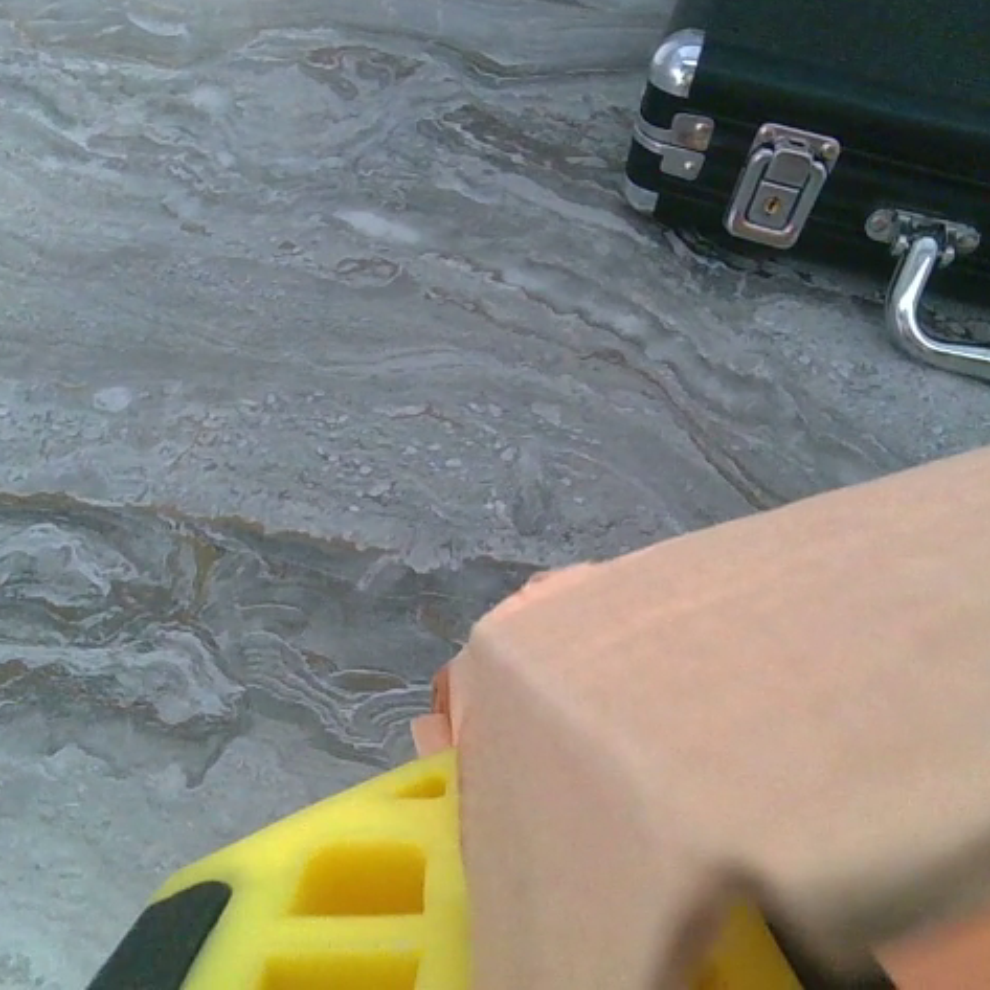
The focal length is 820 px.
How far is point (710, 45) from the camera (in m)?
0.261
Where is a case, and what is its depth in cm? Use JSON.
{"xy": [903, 130], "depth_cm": 25.4}
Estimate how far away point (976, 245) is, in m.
0.267
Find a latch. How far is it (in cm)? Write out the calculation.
Location: (790, 162)
Endpoints: (760, 240), (801, 133)
Apparent size = √((801 − 760)² + (240 − 133)²) = 115 px
Actual size ≈ 3.6 cm
Depth = focal length × actual size / apparent size = 820 × 3.6 / 115 = 25.7 cm
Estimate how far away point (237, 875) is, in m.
0.064
